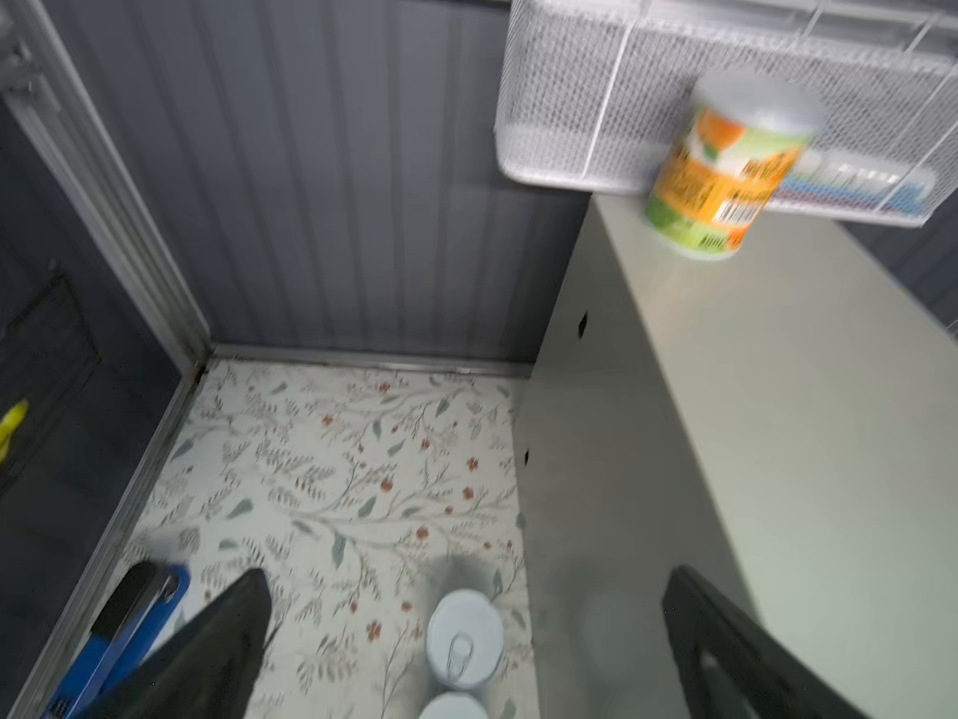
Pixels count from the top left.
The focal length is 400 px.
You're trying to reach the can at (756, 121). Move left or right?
right

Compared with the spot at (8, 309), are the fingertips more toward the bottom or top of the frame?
bottom

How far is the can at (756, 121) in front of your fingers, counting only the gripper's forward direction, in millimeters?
190 millimeters

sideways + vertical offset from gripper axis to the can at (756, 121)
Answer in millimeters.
right by 162 millimeters, then up by 98 millimeters

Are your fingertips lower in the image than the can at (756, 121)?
yes

